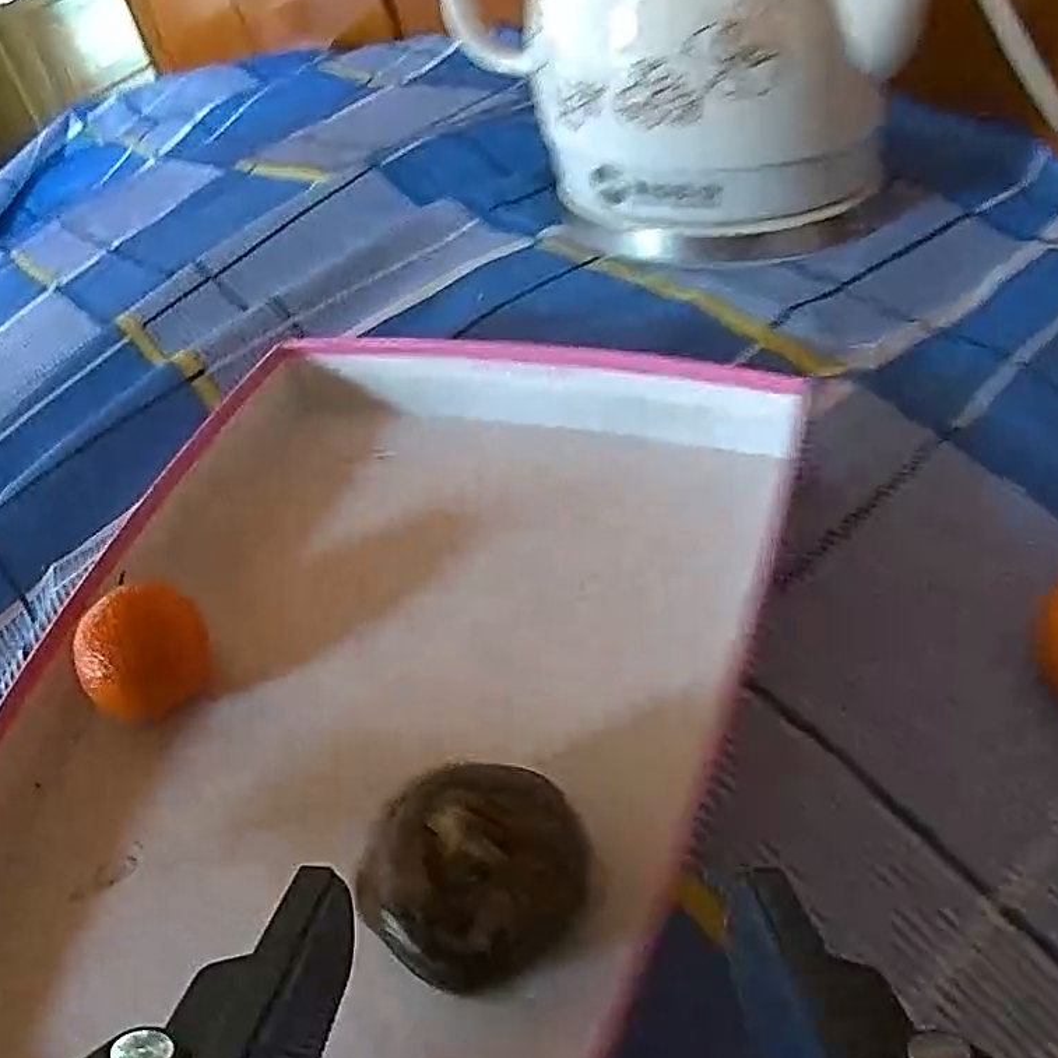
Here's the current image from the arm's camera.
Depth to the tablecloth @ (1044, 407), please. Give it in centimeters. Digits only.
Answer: 24.0
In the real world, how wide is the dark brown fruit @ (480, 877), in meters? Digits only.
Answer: 0.049
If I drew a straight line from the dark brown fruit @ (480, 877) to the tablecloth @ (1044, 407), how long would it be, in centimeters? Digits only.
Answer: 23.1
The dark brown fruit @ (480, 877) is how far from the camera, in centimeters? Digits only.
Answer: 16.3
